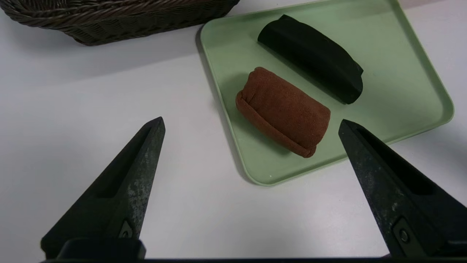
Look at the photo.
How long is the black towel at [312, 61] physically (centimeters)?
Approx. 16.6 centimeters
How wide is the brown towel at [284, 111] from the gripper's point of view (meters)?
Approx. 0.071 meters
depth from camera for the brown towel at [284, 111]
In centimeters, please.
Approx. 28.5 centimeters
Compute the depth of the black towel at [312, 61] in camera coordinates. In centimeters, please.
Approx. 34.3 centimeters
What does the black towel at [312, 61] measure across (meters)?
Approx. 0.065 meters
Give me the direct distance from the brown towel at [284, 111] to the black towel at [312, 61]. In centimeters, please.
Approx. 11.1 centimeters
